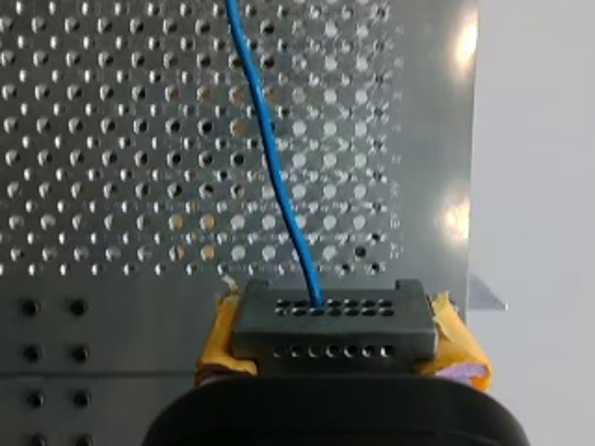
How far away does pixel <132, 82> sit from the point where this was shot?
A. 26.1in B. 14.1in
B
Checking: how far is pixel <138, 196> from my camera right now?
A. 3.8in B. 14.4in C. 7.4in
B
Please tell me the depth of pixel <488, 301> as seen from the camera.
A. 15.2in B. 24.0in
A
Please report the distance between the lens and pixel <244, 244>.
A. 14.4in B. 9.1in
A
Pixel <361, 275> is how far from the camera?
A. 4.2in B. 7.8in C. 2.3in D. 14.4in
D
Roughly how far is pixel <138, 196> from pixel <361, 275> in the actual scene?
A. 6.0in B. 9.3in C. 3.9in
A
